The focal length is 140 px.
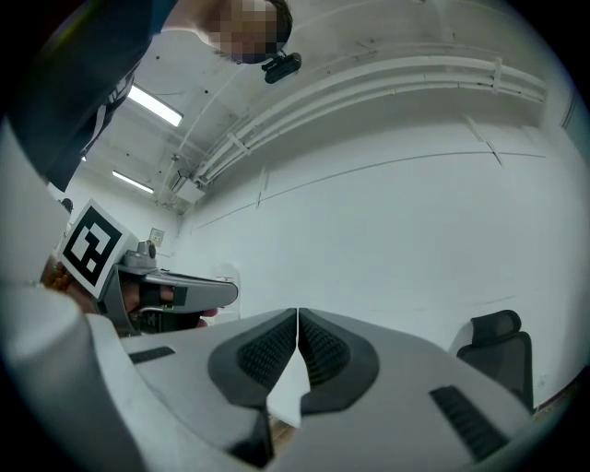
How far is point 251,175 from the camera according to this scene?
84.96 inches

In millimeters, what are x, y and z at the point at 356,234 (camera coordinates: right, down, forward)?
(439, -23, 958)

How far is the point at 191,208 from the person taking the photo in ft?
12.709

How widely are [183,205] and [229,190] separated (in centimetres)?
281.6

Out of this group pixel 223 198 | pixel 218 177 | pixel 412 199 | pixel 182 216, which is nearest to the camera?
pixel 412 199

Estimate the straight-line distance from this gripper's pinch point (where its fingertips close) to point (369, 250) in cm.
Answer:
92.1

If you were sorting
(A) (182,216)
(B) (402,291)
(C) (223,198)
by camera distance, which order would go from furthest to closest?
(A) (182,216), (C) (223,198), (B) (402,291)

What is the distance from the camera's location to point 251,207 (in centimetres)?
180.2

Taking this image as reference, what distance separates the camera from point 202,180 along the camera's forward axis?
91.28 inches

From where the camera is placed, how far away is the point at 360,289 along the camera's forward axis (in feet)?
2.704

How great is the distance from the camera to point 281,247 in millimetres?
1300

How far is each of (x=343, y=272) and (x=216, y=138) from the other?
3.228 meters

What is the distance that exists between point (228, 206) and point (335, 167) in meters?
1.859

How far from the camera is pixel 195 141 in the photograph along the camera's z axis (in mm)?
2181

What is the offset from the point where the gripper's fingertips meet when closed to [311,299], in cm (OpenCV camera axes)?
(12.1, 40.7, 87.7)

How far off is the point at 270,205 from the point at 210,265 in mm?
1395

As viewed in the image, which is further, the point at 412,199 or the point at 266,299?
the point at 266,299

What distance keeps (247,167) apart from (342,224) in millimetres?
2229

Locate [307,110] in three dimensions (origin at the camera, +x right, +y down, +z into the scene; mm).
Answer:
(117, -1294, 1107)

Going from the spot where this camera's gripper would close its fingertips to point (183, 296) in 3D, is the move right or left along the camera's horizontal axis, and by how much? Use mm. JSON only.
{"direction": "left", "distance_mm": 102}

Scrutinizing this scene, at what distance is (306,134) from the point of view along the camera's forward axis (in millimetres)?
1743

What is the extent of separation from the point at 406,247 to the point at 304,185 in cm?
107.7

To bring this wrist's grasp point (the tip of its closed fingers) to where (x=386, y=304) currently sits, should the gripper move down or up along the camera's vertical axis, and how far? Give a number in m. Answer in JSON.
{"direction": "down", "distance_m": 0.354}

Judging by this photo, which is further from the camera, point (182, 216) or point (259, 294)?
point (182, 216)

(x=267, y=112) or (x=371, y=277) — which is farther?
(x=267, y=112)

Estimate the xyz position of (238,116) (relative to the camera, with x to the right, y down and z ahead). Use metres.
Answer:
(-0.985, -2.078, 1.821)

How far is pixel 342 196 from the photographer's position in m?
1.116
